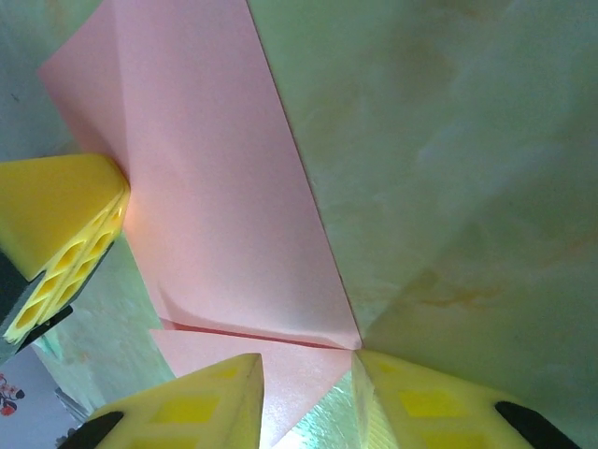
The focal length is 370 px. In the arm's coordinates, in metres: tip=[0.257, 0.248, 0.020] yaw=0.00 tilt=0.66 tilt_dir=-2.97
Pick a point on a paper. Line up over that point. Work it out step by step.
Paper: at (161, 86)
Where the gripper would land: (326, 346)
Offset right in the picture ≈ -0.049 m
Offset up in the picture ≈ 0.063 m
Picture right, in the arm's axes = (cos(yaw), sin(yaw)) = (cos(0.00), sin(0.00)) = (1.000, 0.000)
Picture up, in the arm's axes = (-sin(yaw), cos(yaw)) = (0.000, 1.000)
Move = offset right × picture right + offset up × picture up = -0.049 × (1.000, 0.000) + 0.063 × (0.000, 1.000) = (-0.049, 0.063) m
Goal = tip + move = (0.257, 0.248) + (-0.049, 0.063) = (0.208, 0.311) m
Distance to move = √((-0.049)² + 0.063²) = 0.080 m
Lined up before moving (within 0.02 m)? 0.080 ≥ 0.02, so no
